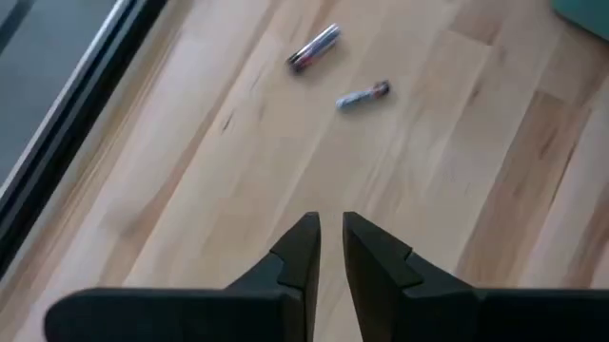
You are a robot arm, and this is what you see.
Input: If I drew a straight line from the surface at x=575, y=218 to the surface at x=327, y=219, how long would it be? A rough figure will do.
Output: 7 inches
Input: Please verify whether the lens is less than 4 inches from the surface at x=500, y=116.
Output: no
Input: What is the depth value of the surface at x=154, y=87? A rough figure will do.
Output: 11 inches
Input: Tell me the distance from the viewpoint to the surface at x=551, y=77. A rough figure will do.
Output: 10 inches
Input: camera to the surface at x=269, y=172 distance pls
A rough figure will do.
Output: 10 inches
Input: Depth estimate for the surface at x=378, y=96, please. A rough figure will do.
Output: 10 inches
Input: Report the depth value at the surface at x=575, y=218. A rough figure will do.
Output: 9 inches
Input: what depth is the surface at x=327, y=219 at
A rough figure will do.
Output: 10 inches
